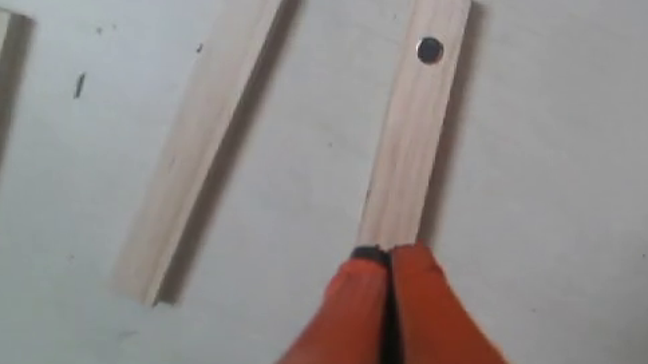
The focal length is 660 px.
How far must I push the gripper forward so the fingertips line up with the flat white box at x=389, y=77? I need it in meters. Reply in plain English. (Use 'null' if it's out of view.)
null
